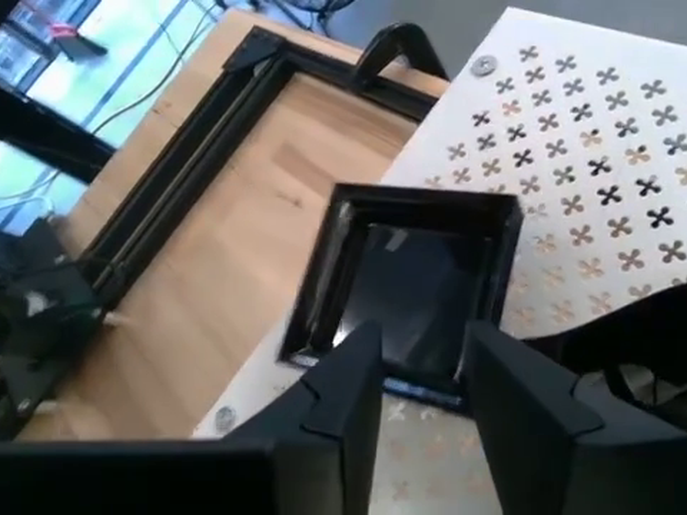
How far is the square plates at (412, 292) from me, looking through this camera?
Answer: Close to 5.8 inches.
